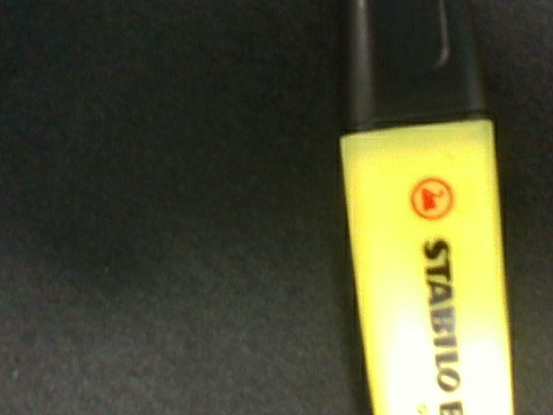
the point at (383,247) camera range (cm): 11.2
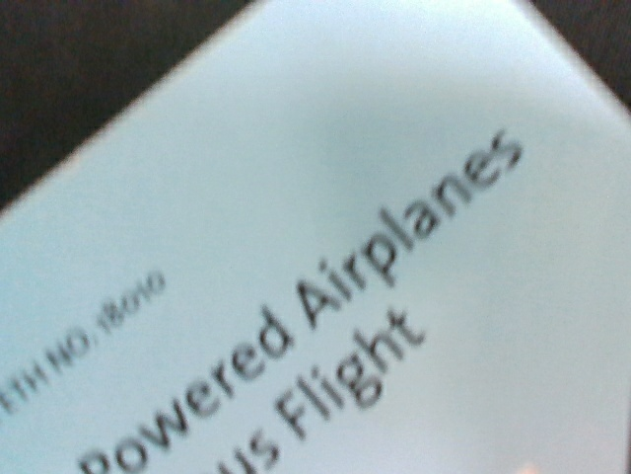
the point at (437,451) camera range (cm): 7.3
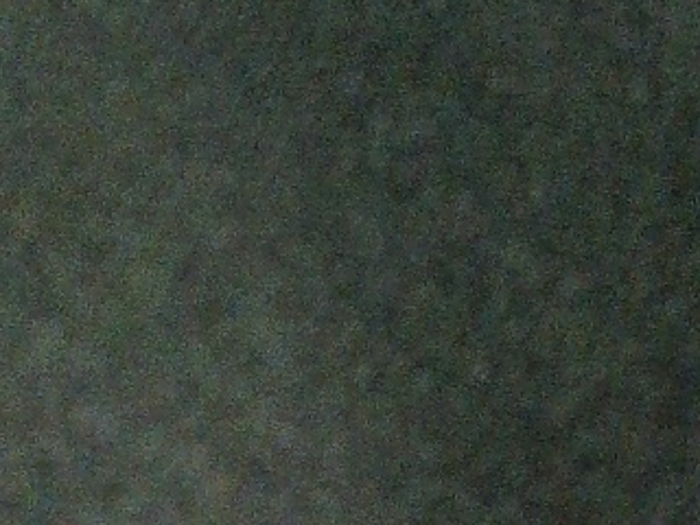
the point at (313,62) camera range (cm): 5.1
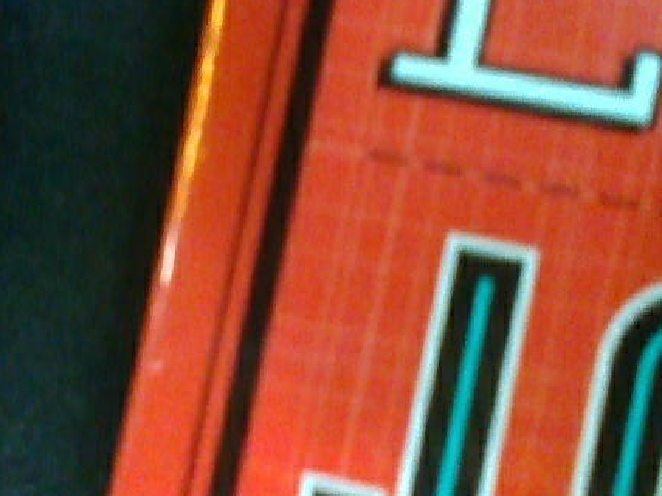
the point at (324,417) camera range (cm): 6.4
